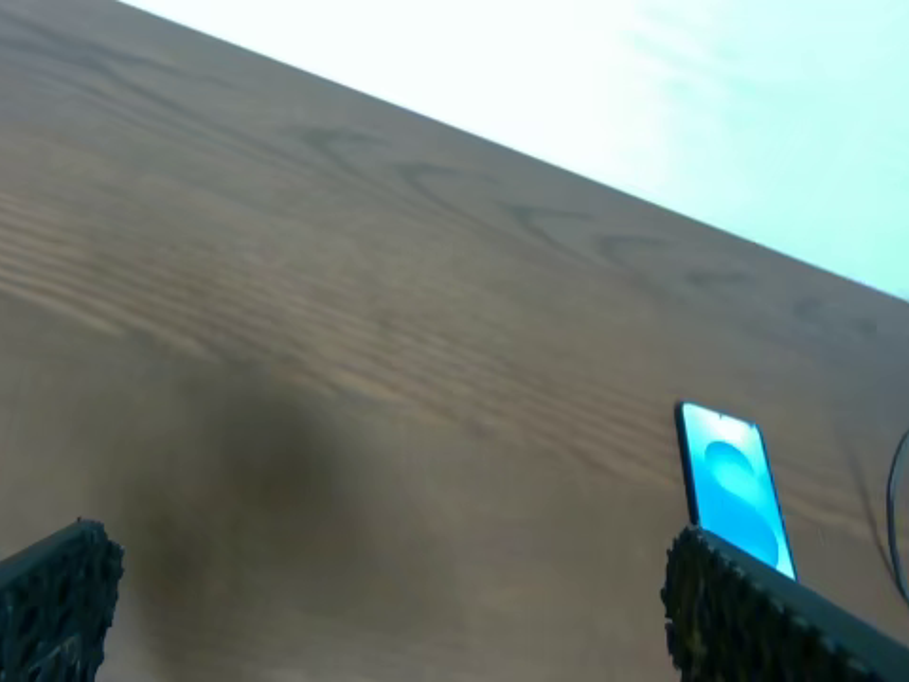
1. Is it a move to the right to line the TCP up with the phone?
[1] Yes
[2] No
[1] Yes
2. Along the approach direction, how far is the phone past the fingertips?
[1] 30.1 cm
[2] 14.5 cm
[1] 30.1 cm
